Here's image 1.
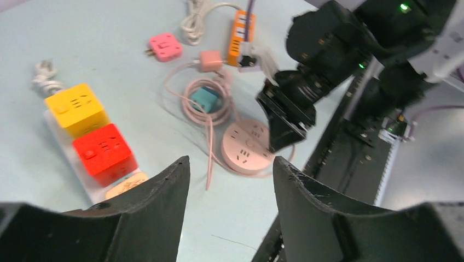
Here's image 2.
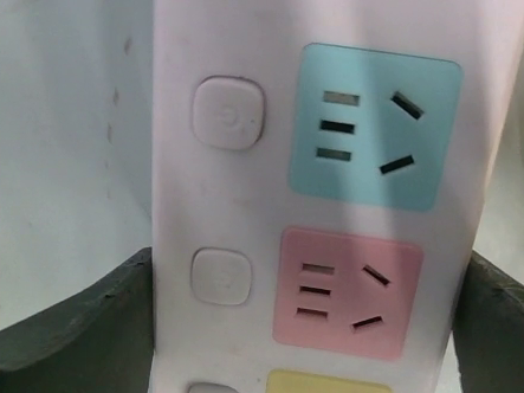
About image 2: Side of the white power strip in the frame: right.
